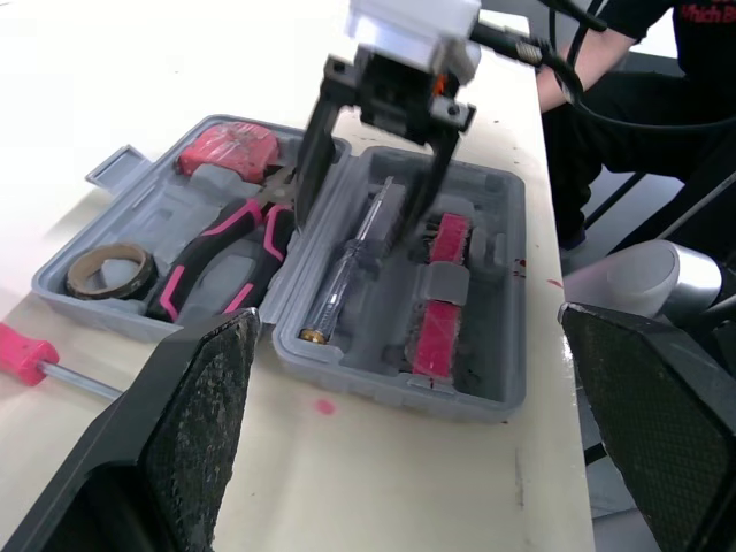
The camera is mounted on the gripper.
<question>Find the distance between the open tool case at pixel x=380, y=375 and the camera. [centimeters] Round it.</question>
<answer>The range from the camera to the open tool case at pixel x=380, y=375 is 20 cm.</answer>
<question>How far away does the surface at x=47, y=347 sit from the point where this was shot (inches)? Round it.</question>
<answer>The estimated depth of the surface at x=47, y=347 from the camera is 8 in.</answer>
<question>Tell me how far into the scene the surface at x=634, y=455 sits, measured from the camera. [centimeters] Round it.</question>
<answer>From the viewpoint of this photo, the surface at x=634, y=455 is 8 cm away.</answer>
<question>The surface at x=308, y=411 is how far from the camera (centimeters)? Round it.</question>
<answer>From where the picture was taken, the surface at x=308, y=411 is about 20 cm away.</answer>
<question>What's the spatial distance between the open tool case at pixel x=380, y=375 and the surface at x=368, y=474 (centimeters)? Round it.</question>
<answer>The real-world distance between the open tool case at pixel x=380, y=375 and the surface at x=368, y=474 is approximately 4 cm.</answer>
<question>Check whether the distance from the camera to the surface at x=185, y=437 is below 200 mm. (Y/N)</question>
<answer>Y</answer>
